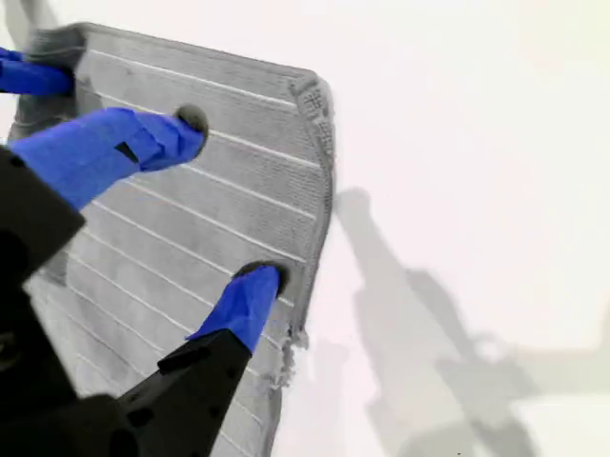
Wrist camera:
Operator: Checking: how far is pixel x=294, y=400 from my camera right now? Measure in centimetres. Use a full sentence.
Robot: The estimated depth of pixel x=294, y=400 from the camera is 23.8 centimetres.
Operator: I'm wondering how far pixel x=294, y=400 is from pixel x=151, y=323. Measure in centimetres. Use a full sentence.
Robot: The distance separating pixel x=151, y=323 and pixel x=294, y=400 is roughly 11.7 centimetres.
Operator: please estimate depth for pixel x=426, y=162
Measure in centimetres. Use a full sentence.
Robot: Pixel x=426, y=162 is at a depth of 17.9 centimetres.
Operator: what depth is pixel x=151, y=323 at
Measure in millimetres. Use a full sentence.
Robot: Seen from the camera, pixel x=151, y=323 lies at a depth of 292 millimetres.
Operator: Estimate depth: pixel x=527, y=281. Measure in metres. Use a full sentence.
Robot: Pixel x=527, y=281 has a depth from the camera of 0.167 metres.
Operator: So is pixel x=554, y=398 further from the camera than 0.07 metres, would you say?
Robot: yes
